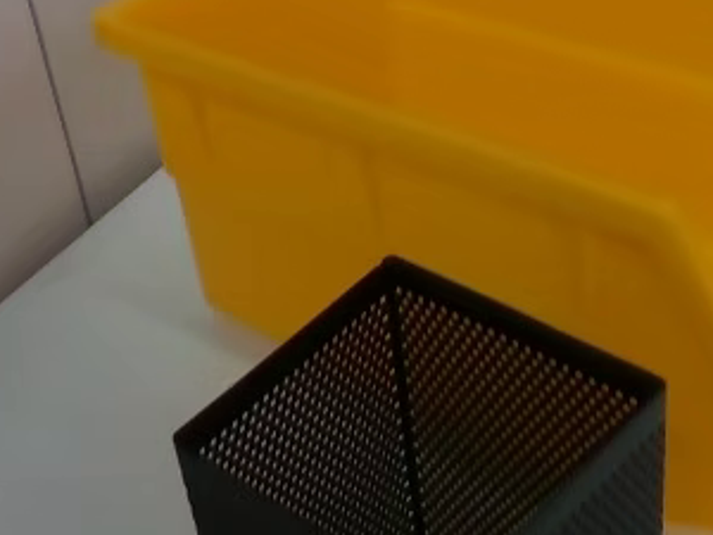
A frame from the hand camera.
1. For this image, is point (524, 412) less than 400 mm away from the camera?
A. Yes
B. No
A
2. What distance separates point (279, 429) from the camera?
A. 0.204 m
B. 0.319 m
B
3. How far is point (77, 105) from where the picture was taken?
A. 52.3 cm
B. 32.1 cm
A
